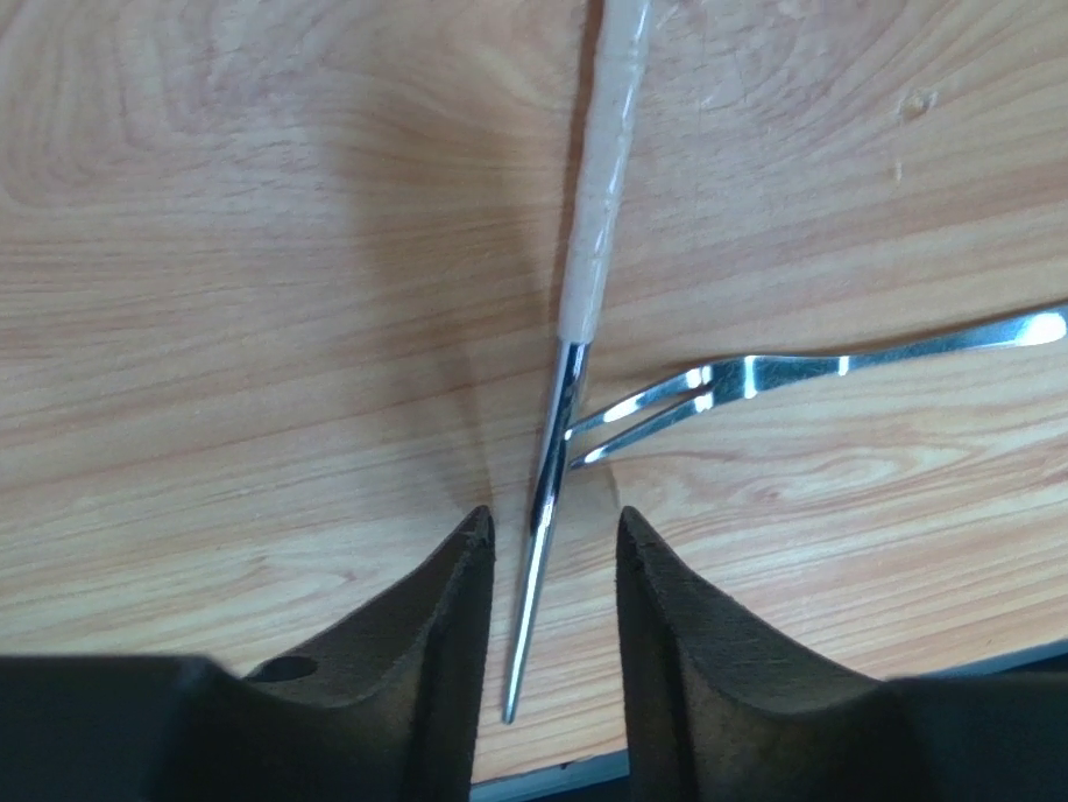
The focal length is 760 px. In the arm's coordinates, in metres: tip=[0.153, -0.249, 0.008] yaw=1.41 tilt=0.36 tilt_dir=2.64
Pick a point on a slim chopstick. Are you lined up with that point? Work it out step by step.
Slim chopstick: at (558, 437)
Spot straight below the gripper: (552, 514)
Error right in the picture: about 0.001 m
Error up in the picture: about 0.018 m
Picture right, in the arm's axes = (cos(yaw), sin(yaw)) = (cos(1.41), sin(1.41)) = (0.160, 0.987)
Picture up, in the arm's axes = (-sin(yaw), cos(yaw)) = (-0.987, 0.160)
Move = error right * picture right + error up * picture up = 0.001 * (0.160, 0.987) + 0.018 * (-0.987, 0.160) = (-0.018, 0.004) m
Target = tip + move = (0.153, -0.249) + (-0.018, 0.004) = (0.135, -0.245) m
Length of the move = sqrt((-0.018)^2 + 0.004^2) = 0.018 m
Lined up (within 0.02 m)? 0.018 < 0.02, so yes
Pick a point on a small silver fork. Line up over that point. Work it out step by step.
Small silver fork: at (851, 364)
Spot straight below the gripper: (552, 514)
Error right in the picture: about 0.056 m
Error up in the picture: about 0.031 m
Picture right, in the arm's axes = (cos(yaw), sin(yaw)) = (cos(1.41), sin(1.41)) = (0.160, 0.987)
Picture up, in the arm's axes = (-sin(yaw), cos(yaw)) = (-0.987, 0.160)
Move = error right * picture right + error up * picture up = 0.056 * (0.160, 0.987) + 0.031 * (-0.987, 0.160) = (-0.022, 0.060) m
Target = tip + move = (0.153, -0.249) + (-0.022, 0.060) = (0.131, -0.189) m
Length of the move = sqrt((-0.022)^2 + 0.060^2) = 0.064 m
Lined up before moving (within 0.02 m)? 0.064 >= 0.02, so no
